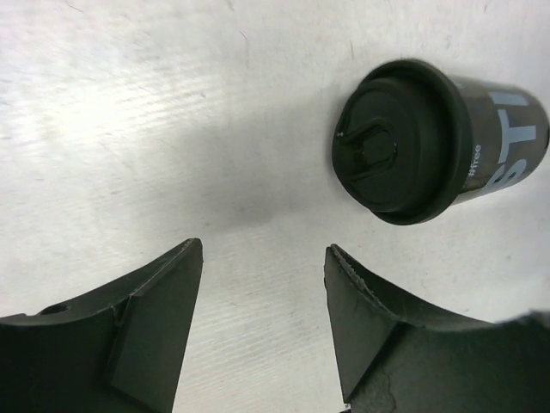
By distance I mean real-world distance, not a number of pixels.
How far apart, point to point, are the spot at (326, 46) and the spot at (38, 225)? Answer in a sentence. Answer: Taking depth into account, the spot at (326, 46) and the spot at (38, 225) are 21.1 cm apart.
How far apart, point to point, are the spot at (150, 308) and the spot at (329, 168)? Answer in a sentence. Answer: Taking depth into account, the spot at (150, 308) and the spot at (329, 168) are 17.0 cm apart.
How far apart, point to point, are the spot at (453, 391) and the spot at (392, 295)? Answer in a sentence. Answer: Taking depth into account, the spot at (453, 391) and the spot at (392, 295) are 3.9 cm apart.
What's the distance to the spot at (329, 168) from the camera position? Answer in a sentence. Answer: From where the picture was taken, the spot at (329, 168) is about 23.5 cm away.
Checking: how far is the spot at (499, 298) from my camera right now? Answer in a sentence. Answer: Relative to the camera, the spot at (499, 298) sits at a depth of 29.9 cm.
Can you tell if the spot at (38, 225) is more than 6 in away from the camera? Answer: Yes.
